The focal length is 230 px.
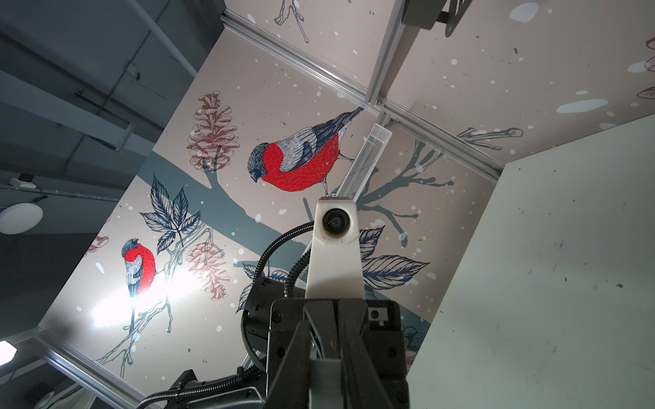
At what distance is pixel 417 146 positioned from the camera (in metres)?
0.709

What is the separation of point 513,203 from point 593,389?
347mm

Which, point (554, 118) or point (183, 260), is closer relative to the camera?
point (554, 118)

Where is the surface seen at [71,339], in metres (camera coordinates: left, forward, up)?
(0.723, 0.649, -0.368)

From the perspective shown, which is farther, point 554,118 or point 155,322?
point 155,322

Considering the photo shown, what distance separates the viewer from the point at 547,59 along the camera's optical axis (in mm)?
386

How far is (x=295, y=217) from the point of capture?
2.269 ft

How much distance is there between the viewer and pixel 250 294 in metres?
0.251

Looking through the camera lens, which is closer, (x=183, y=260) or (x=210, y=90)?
(x=183, y=260)

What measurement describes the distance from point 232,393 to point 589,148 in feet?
2.217

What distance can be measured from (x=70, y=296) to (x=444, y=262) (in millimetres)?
1089

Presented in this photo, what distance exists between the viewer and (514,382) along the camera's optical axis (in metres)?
0.337

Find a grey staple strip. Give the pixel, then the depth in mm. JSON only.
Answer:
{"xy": [324, 382], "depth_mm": 75}

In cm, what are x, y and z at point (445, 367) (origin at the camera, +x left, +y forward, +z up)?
(-24.5, 47.4, -32.2)

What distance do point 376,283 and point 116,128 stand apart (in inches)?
100.45

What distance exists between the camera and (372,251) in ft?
2.235

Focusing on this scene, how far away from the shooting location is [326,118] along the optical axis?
2.355 ft

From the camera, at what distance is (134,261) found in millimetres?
674
